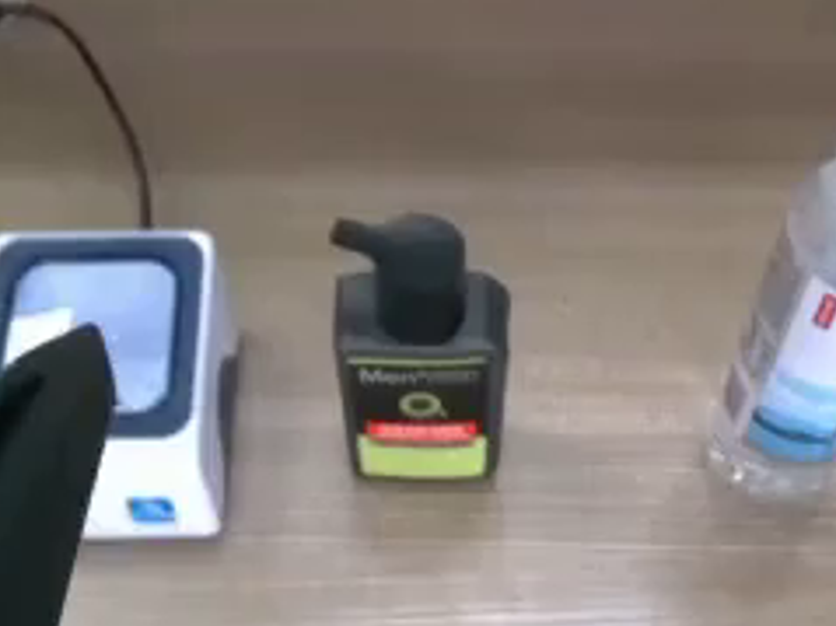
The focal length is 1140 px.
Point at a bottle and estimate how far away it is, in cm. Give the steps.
Position in the image: (418, 309)
Edges: (337, 347), (505, 347)
Size in the image = 505 - 337 = 168 px
Actual size ≈ 6.2 cm
Distance = focal length · actual size / size in the image = 1140 · 6.2 / 168 = 42.1 cm
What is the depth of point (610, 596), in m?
0.48
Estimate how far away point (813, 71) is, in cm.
63.3
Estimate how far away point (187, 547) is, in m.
0.48
